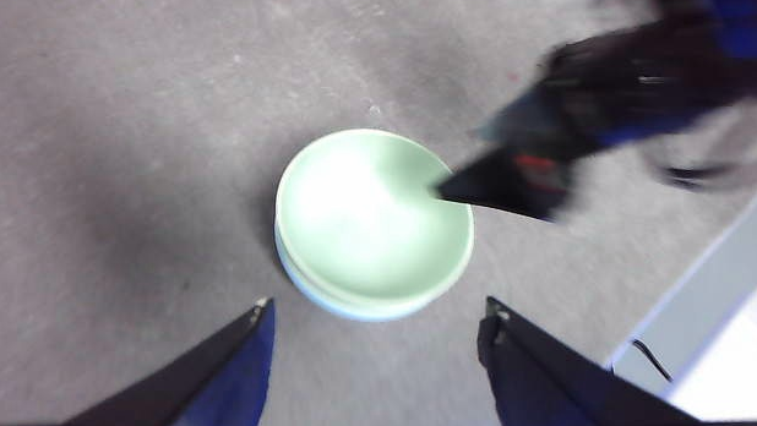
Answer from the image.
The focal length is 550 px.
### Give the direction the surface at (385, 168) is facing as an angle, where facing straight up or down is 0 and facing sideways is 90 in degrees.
About 57 degrees.

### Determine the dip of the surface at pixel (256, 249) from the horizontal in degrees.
About 0 degrees.

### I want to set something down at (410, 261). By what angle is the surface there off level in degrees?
About 39 degrees.

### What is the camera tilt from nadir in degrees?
About 28 degrees.

